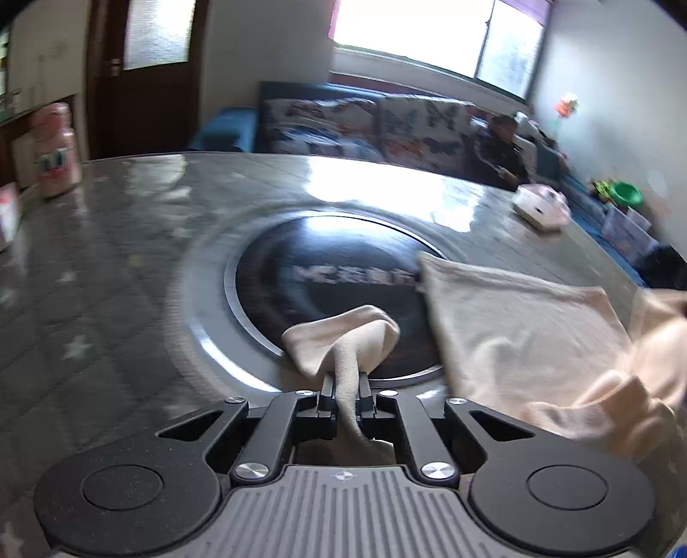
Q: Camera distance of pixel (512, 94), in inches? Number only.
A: 91.4
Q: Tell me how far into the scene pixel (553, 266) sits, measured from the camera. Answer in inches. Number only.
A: 15.5
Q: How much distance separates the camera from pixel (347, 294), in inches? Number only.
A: 10.8
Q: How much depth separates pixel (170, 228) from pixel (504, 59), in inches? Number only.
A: 70.2
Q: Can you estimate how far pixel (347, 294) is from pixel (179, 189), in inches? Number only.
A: 11.2
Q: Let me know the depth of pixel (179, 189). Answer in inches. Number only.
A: 14.6
